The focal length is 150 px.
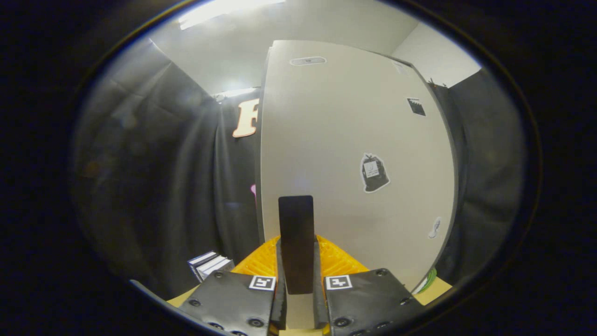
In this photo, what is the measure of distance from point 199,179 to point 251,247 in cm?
50.1

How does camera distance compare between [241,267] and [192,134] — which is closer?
[241,267]

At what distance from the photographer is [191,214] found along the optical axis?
58.5 centimetres

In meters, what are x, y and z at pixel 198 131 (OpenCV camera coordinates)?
(-0.567, -0.265, 0.668)

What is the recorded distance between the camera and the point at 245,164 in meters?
0.756

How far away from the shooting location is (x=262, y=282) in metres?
0.062

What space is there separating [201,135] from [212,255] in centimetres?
69.6

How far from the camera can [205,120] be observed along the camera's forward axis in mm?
711

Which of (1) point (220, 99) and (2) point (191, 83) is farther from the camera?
(1) point (220, 99)

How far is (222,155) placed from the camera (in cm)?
78.0

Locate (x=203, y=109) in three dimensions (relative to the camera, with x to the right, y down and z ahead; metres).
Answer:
(-0.577, -0.429, 0.680)

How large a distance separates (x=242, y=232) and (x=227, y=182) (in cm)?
32.2

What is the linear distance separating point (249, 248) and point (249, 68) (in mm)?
1708

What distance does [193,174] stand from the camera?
63.9cm

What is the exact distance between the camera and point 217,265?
1.262ft

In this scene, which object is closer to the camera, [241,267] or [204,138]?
[241,267]

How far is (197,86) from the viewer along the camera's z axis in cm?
56.5

